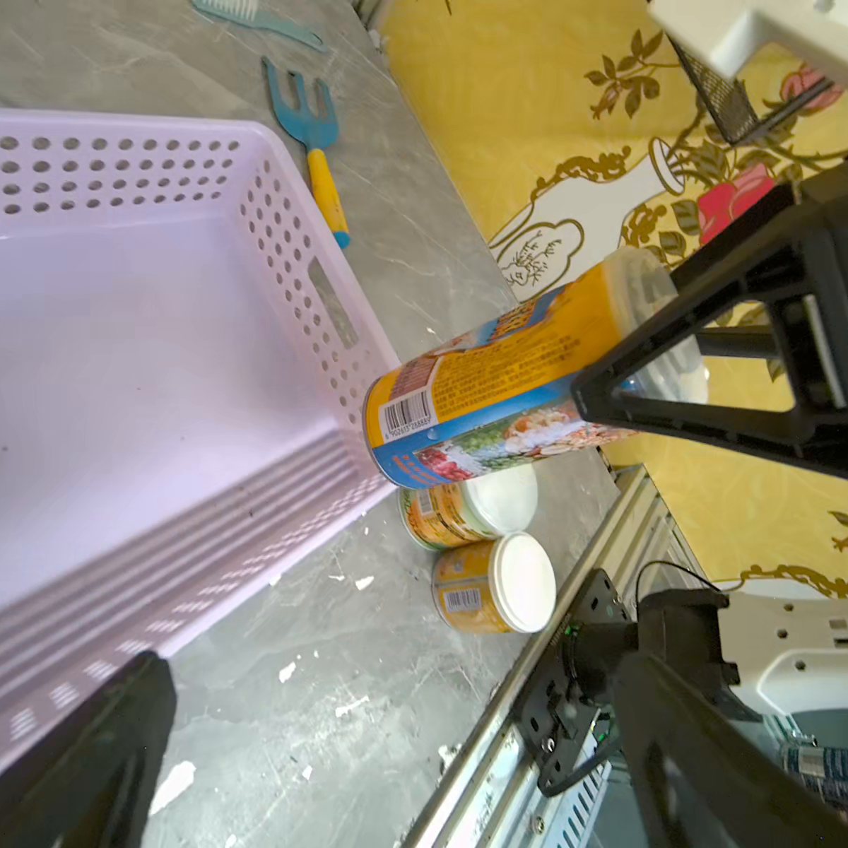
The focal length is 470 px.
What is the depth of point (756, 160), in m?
0.492
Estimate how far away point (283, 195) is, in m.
0.346
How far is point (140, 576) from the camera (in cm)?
27.0
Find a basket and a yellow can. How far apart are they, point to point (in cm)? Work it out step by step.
Basket: pixel (46, 345), depth ≈ 28.2 cm
Yellow can: pixel (494, 587), depth ≈ 33.8 cm
Offset in the image plane ≈ 32.0 cm
Depth offset = 33.8 − 28.2 = 5.6 cm
Total distance = √(offset in the image plane² + depth offset²) = √(32.0² + 5.6²) = 32.5 cm
